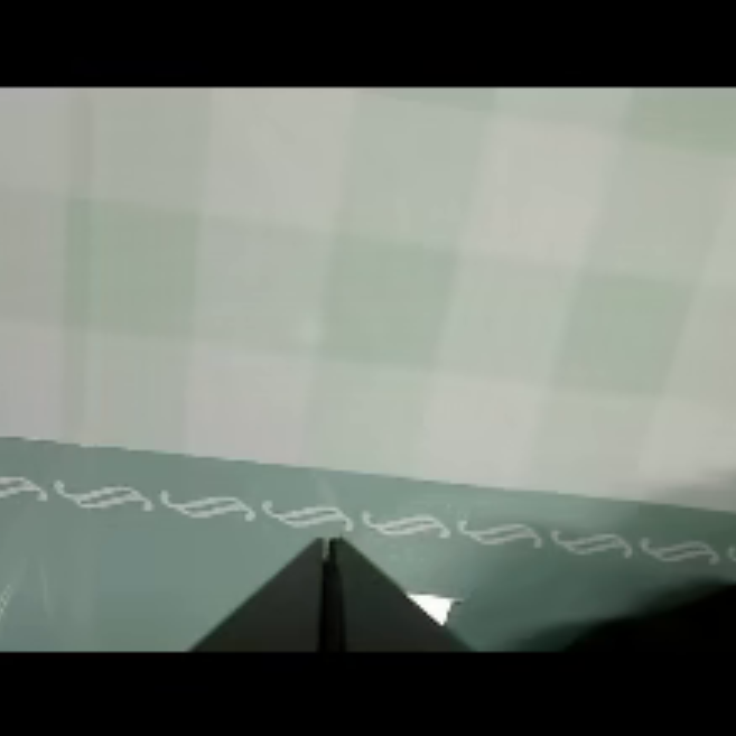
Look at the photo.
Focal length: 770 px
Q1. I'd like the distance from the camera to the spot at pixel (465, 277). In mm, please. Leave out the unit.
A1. 264

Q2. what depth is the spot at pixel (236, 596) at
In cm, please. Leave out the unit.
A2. 30.0

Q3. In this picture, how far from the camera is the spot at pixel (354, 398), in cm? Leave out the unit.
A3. 27.7

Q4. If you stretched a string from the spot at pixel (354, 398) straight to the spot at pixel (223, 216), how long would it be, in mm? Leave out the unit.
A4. 78

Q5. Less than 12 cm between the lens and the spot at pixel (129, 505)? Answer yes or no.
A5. No

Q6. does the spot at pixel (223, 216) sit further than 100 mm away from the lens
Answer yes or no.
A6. Yes

